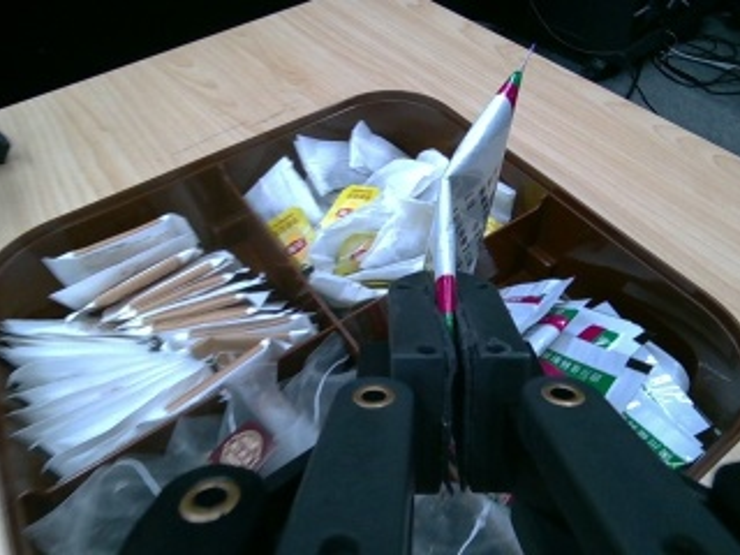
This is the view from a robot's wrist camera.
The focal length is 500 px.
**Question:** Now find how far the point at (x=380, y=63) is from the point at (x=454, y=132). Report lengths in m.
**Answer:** 0.19

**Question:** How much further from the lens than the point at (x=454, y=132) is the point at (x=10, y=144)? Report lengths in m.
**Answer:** 0.08

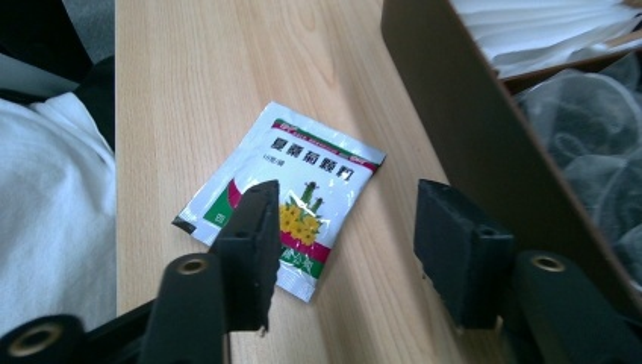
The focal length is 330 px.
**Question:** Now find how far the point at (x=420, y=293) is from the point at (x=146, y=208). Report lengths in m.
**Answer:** 0.13

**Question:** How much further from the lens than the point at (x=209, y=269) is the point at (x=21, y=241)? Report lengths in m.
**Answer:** 0.08

